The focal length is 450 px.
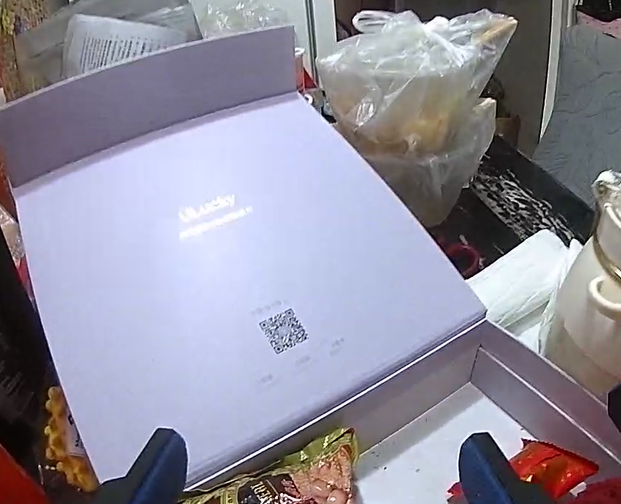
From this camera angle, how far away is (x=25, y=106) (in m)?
0.233

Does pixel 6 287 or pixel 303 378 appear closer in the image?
pixel 303 378

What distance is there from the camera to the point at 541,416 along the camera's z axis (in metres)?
0.222

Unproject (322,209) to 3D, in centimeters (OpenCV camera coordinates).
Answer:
(0.7, -2.5, 26.9)

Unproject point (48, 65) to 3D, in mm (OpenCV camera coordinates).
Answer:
(-281, -213, 402)

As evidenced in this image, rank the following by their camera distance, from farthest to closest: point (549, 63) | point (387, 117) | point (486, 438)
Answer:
1. point (549, 63)
2. point (387, 117)
3. point (486, 438)

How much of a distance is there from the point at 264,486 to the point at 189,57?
0.265m

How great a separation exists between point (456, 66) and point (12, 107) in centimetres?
31.6

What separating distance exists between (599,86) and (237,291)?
796 mm

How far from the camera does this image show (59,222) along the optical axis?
24.0 centimetres

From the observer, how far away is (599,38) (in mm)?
669

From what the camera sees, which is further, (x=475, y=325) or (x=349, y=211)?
(x=349, y=211)

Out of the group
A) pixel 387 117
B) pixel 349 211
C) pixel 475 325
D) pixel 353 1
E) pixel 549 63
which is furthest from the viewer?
pixel 353 1

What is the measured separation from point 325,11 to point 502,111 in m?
1.627

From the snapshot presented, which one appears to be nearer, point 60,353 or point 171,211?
point 60,353

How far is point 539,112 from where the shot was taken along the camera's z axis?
184.4cm

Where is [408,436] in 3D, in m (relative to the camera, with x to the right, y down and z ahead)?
(0.057, 0.106, 0.241)

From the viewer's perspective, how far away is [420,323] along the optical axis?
0.233 m

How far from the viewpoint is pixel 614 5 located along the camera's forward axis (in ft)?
4.282

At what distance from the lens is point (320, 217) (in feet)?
0.869

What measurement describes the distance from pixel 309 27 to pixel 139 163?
26.77 inches

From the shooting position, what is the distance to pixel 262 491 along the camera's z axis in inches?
6.36

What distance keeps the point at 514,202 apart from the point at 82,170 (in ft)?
1.420
